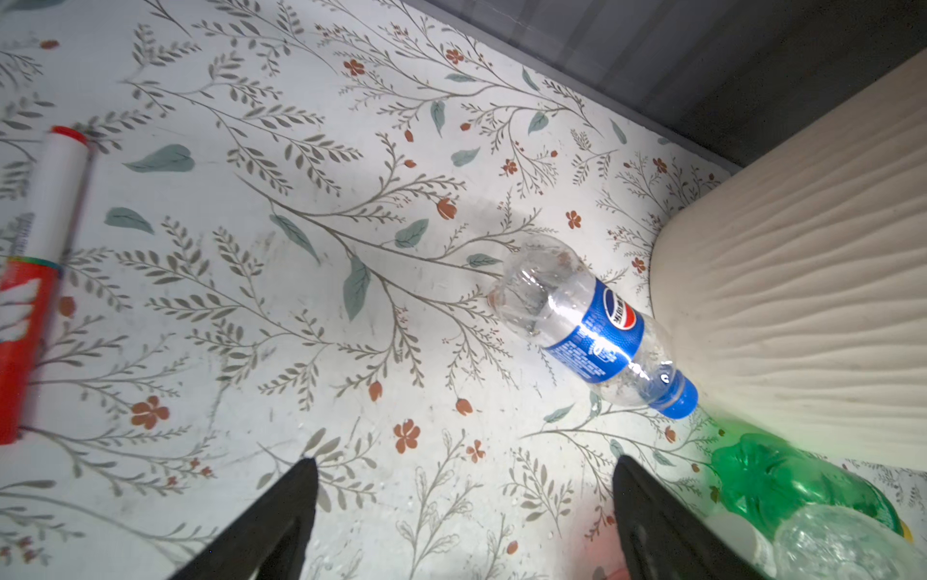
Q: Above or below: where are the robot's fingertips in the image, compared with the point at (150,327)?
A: Below
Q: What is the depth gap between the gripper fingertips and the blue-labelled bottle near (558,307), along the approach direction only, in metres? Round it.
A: 0.10 m
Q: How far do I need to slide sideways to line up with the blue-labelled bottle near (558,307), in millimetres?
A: Right: 57 mm
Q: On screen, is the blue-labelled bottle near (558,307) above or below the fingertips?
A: Above
